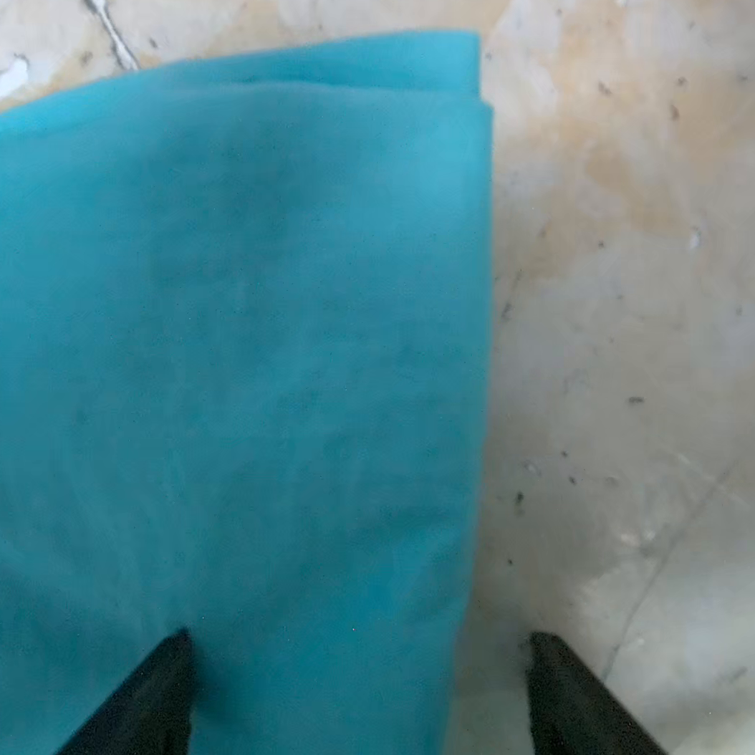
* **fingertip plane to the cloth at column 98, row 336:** 1.2 in
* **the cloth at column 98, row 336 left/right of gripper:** left
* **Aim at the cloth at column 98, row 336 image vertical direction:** up
